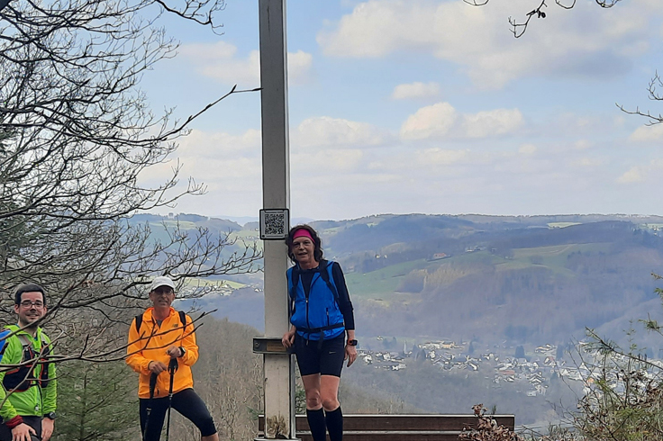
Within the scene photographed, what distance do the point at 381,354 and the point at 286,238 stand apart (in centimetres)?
770

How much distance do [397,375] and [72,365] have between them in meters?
7.24

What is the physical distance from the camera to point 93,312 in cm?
877

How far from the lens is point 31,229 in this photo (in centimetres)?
850

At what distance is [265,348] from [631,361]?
2.76 meters

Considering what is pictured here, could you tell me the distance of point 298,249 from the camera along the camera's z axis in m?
5.37

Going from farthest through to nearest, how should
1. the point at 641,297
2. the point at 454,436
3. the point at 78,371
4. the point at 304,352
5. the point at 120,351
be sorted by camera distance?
the point at 641,297 → the point at 78,371 → the point at 454,436 → the point at 304,352 → the point at 120,351

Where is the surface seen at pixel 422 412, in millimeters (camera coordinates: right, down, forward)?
(936, 1995, 8056)

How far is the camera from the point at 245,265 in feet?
27.1

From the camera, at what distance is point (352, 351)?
17.6ft

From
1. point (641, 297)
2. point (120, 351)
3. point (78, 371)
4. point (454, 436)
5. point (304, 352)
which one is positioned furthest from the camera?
point (641, 297)

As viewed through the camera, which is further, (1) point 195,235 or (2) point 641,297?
(2) point 641,297

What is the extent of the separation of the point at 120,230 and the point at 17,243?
112cm

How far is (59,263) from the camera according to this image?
27.7 ft

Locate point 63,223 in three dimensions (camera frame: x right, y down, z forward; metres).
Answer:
(-3.02, 0.03, 8.60)

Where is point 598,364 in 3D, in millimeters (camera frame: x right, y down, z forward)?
(2100, 1134, 6208)

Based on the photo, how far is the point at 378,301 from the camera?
19.6 metres

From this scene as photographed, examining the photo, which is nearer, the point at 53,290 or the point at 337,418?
the point at 337,418

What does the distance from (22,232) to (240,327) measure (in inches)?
310

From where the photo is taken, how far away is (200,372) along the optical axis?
16.0m

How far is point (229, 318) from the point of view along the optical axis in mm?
11324

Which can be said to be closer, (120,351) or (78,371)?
(120,351)

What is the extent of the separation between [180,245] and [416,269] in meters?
15.1
